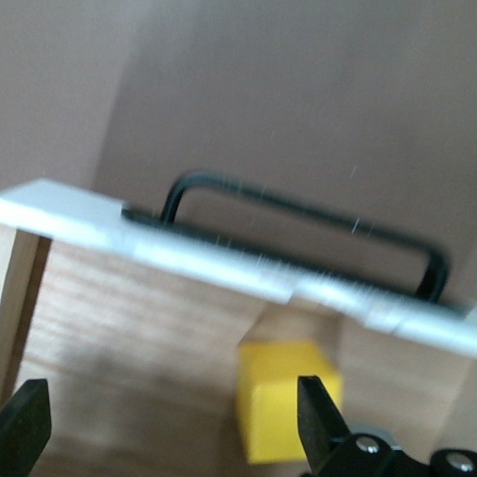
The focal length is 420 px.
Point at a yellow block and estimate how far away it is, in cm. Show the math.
Location: (270, 365)
Edges: (288, 342), (291, 461)
Apparent size = sqrt((291 - 288)**2 + (461 - 342)**2) = 119 px
True size ~ 6.5 cm
Distance from the camera = focal length * true size / apparent size = 420 * 6.5 / 119 = 22.9 cm
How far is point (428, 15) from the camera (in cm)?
34.4
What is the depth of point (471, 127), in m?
0.37
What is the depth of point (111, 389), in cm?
26.6
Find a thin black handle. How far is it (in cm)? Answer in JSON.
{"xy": [435, 277], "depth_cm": 22.9}
